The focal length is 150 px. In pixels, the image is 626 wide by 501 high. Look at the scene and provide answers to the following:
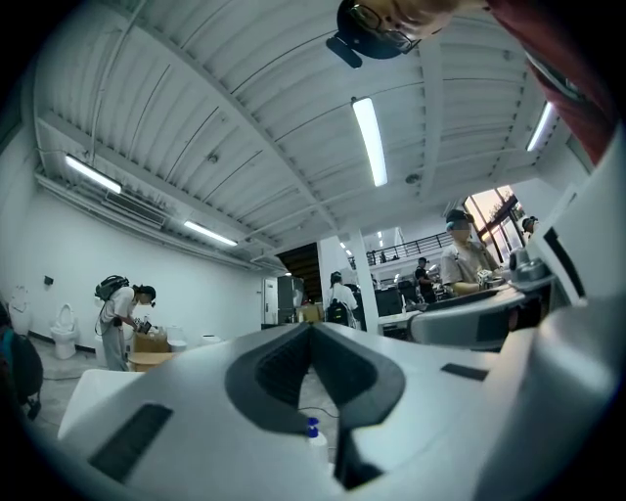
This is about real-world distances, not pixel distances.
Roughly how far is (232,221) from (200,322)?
2.525 m

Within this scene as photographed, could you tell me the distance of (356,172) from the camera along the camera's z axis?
2.011m

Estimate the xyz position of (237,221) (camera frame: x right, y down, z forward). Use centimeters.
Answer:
(-152.1, -57.5, 276.5)

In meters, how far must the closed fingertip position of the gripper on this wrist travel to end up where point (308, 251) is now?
3.740

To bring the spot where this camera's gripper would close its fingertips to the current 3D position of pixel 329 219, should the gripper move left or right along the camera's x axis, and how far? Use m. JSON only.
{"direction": "right", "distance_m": 0.312}

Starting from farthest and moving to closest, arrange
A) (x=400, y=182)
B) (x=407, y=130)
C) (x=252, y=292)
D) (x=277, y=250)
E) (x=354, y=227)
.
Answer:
(x=252, y=292), (x=277, y=250), (x=354, y=227), (x=400, y=182), (x=407, y=130)

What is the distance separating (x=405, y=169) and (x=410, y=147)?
41.7 cm

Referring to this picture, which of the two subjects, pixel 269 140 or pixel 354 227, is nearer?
pixel 269 140

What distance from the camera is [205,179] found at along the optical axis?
1.772m

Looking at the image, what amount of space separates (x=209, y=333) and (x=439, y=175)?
5.924 meters

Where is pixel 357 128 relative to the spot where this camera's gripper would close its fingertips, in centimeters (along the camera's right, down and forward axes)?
(51.1, -145.6, 126.9)

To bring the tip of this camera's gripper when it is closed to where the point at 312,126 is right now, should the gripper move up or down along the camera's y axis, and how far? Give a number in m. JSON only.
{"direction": "up", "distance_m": 1.419}

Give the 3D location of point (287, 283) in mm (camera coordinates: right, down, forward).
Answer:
(-626, 823, 3554)

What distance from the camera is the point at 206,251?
314.3 centimetres

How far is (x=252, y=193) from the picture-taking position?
86.42 inches

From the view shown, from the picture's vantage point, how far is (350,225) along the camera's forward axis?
3.004 m

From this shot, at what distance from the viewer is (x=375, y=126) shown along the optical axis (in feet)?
3.596

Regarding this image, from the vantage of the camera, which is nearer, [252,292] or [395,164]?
[395,164]

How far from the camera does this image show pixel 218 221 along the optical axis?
7.961ft

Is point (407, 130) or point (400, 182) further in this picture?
point (400, 182)

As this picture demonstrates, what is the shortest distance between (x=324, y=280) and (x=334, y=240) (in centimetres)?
153.7

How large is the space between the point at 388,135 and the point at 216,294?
15.629 ft

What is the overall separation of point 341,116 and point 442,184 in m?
2.380

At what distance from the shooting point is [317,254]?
3.863 m

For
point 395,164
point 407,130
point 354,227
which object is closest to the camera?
point 407,130

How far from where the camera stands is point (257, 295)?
4680 millimetres

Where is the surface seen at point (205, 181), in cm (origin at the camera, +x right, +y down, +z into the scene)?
(-158.6, -102.2, 180.0)
